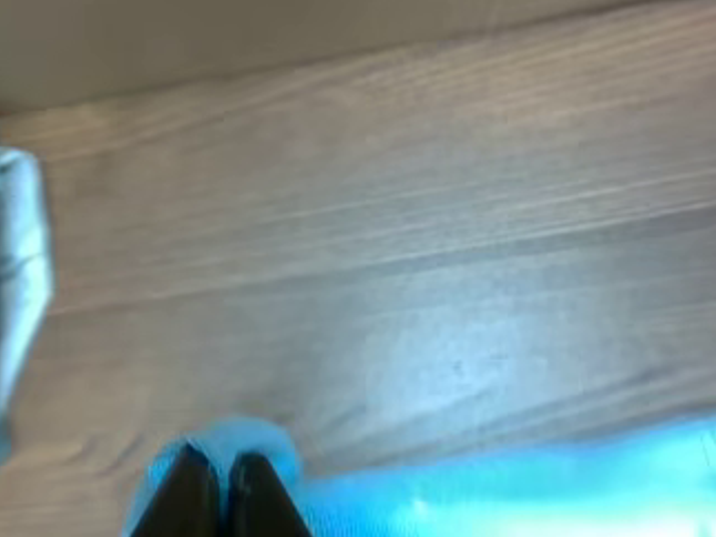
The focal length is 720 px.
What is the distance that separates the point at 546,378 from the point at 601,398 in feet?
0.110

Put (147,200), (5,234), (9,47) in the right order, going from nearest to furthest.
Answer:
(9,47) < (5,234) < (147,200)

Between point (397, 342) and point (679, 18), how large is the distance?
0.316 metres

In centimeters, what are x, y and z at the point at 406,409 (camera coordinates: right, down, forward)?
(2.8, 8.9, 47.5)

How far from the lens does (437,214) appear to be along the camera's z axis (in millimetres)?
512

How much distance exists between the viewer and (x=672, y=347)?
0.491 meters

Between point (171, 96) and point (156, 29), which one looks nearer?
point (156, 29)

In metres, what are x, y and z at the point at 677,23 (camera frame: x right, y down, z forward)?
(0.226, -0.178, 0.557)

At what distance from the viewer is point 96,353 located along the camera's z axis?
0.477m

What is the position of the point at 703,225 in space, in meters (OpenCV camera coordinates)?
(0.221, -0.030, 0.514)

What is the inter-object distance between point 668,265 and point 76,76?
0.422m

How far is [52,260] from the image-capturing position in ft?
1.622

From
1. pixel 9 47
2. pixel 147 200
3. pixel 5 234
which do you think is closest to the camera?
pixel 9 47

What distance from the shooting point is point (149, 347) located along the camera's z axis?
480mm

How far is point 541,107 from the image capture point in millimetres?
536

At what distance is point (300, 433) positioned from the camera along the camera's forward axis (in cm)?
46.9

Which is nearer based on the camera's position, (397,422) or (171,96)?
(397,422)

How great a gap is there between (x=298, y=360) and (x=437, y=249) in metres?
0.121

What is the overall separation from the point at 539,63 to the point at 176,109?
26.9 centimetres

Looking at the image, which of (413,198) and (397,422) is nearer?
(397,422)

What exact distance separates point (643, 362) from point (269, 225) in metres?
0.254

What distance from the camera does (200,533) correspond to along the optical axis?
0.070 m

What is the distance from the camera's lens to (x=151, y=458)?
46.0 centimetres
